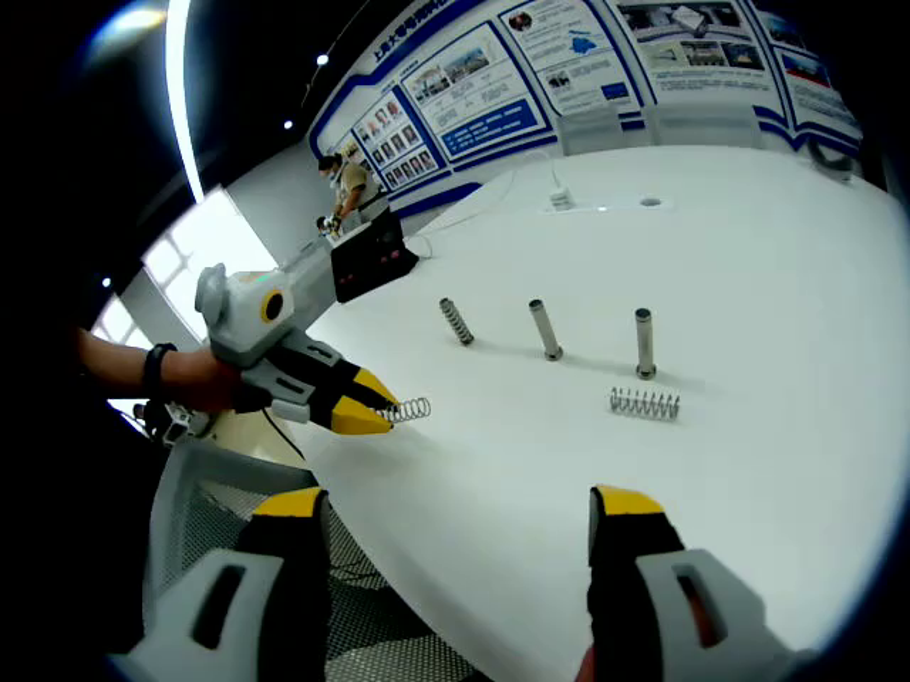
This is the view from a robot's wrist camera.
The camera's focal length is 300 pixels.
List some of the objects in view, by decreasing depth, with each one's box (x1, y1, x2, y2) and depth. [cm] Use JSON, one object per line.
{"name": "blue white poster board", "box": [354, 91, 439, 190], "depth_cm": 265.6}
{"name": "gray mesh basket", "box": [557, 104, 626, 156], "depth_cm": 132.4}
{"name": "white power strip", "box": [550, 188, 574, 212], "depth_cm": 47.1}
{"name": "metal pin", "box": [529, 300, 563, 361], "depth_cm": 24.9}
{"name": "metal pin", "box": [636, 308, 657, 381], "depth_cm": 19.0}

